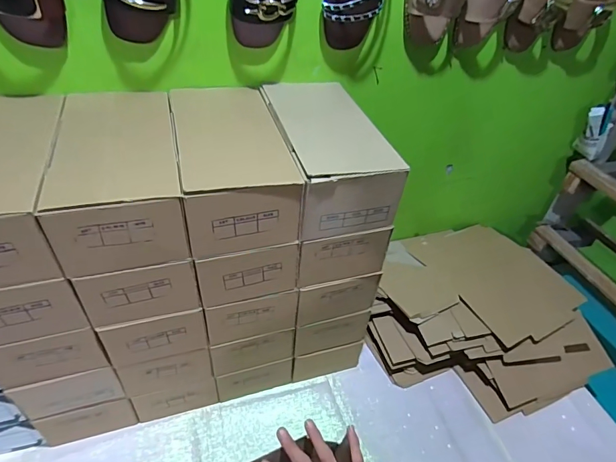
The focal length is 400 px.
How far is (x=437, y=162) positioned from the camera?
95.9 centimetres

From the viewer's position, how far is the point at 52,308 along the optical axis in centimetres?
48.3

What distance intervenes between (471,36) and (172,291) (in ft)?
2.115

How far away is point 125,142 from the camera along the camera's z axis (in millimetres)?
508

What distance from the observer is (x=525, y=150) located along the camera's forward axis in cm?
96.0

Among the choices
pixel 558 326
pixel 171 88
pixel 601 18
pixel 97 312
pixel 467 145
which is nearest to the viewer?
pixel 97 312

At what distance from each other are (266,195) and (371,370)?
0.537 meters

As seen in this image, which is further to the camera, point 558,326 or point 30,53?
point 558,326

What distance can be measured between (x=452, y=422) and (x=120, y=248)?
67.9 centimetres

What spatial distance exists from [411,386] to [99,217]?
0.675 meters

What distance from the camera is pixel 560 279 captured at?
3.006 feet

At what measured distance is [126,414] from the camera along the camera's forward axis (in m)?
0.685

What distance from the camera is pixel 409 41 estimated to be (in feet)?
2.241

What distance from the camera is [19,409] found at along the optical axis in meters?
0.598

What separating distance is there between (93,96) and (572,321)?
3.271ft

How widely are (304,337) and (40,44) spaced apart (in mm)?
582

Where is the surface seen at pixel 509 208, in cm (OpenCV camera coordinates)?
(55.9, -6.2, 110.9)

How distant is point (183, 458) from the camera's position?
68.6 centimetres

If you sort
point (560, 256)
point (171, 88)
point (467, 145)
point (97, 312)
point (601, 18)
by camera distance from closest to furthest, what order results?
point (97, 312)
point (171, 88)
point (601, 18)
point (467, 145)
point (560, 256)

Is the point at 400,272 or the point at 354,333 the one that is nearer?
the point at 354,333

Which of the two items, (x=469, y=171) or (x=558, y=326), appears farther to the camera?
(x=469, y=171)

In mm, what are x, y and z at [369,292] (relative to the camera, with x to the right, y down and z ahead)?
(103, 103, 670)

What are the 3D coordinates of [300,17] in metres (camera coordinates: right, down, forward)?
(-0.011, -0.324, 0.606)
